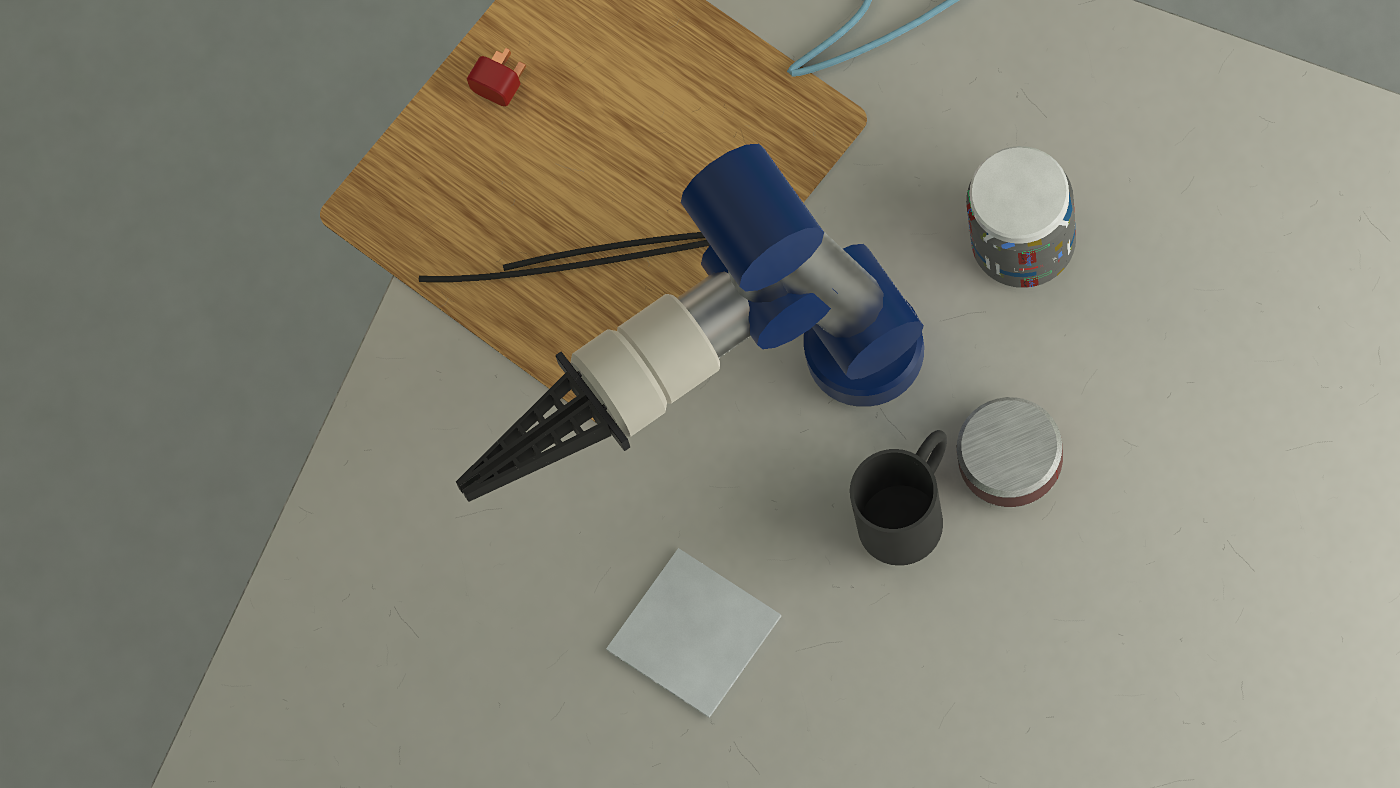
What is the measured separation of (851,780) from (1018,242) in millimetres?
450

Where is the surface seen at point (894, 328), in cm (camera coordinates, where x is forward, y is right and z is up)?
(369.5, 15.4, 5.2)

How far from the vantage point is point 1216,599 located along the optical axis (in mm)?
3735

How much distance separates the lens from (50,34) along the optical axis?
5027 mm

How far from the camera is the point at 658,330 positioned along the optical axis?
11.669ft

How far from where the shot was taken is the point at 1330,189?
383.7 centimetres

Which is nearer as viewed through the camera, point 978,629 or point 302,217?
point 978,629

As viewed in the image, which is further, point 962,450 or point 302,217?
point 302,217

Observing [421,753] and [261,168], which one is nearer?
[421,753]

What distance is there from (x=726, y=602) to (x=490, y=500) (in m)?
0.216

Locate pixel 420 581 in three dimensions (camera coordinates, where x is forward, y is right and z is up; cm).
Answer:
(380.6, -22.8, -15.3)

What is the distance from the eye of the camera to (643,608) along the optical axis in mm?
3775

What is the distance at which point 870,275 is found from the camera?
3.695 meters

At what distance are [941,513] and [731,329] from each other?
290 mm

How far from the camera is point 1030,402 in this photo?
12.367 feet

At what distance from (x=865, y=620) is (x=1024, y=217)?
34.8cm

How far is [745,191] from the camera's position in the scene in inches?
134.08
